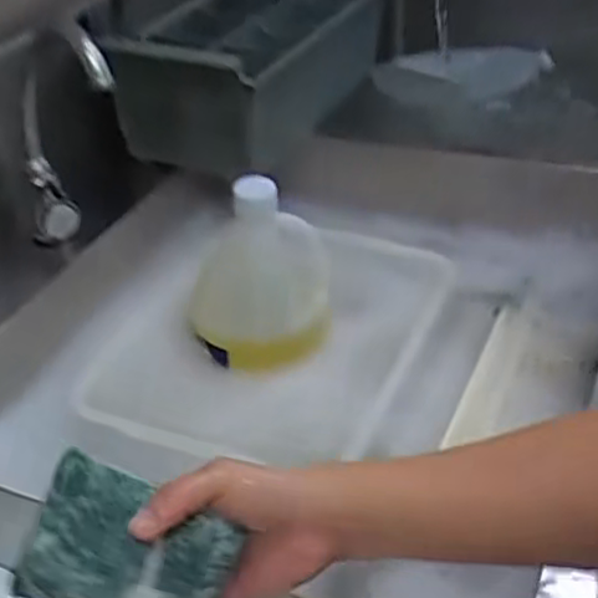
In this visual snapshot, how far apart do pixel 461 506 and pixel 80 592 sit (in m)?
0.20

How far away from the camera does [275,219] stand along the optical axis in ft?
2.69

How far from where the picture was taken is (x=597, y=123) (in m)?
1.27

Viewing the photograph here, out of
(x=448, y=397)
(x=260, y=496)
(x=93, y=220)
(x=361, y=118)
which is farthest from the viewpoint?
(x=361, y=118)

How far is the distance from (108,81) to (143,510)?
37.7cm

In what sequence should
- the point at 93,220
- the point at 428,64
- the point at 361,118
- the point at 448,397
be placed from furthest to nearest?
the point at 428,64 → the point at 361,118 → the point at 93,220 → the point at 448,397

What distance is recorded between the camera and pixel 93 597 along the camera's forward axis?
0.41 metres

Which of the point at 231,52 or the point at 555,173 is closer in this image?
the point at 231,52

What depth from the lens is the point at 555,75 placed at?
1318mm

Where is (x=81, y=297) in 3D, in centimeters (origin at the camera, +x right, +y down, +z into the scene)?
(-22.0, -0.1, 85.0)

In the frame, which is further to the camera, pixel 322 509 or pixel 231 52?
pixel 231 52

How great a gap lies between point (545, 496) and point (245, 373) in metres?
0.47

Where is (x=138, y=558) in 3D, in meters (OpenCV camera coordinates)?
(-0.082, 0.133, 0.418)

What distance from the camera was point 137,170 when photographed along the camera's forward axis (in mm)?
947

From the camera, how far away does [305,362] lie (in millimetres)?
830

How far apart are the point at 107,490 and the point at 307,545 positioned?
108 mm

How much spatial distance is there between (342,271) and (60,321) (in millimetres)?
302

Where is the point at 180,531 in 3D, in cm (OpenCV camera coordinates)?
(-6.0, 11.8, 41.8)

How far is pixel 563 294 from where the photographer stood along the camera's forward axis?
93.1 cm

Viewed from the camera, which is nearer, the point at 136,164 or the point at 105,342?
the point at 105,342

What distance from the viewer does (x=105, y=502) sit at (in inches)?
16.47

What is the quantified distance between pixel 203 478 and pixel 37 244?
527mm

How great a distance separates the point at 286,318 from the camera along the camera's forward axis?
829 millimetres
